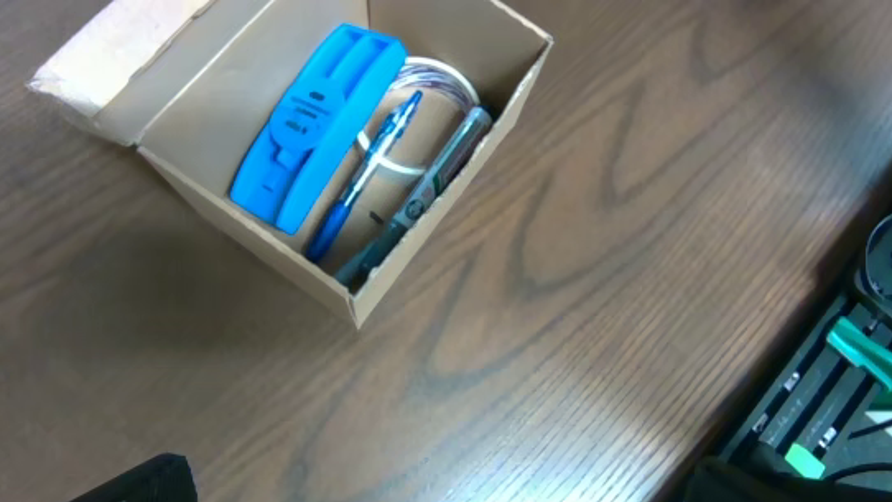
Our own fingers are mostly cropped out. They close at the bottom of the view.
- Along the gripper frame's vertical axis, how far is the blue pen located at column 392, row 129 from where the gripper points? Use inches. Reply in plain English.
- 0.6 inches up in the wrist view.
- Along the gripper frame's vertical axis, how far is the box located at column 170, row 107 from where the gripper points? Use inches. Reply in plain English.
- 1.6 inches up in the wrist view.
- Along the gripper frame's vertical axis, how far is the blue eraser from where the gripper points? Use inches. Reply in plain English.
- 1.1 inches up in the wrist view.
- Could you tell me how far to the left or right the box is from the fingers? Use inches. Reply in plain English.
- It's 5.3 inches to the left.
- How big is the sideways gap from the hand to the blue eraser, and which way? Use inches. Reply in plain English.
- Maybe 2.8 inches to the left.
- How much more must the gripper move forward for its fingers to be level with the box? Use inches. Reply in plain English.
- The box: 8.4 inches.
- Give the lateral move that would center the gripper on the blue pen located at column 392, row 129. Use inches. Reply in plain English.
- About 1.1 inches to the left, I think.
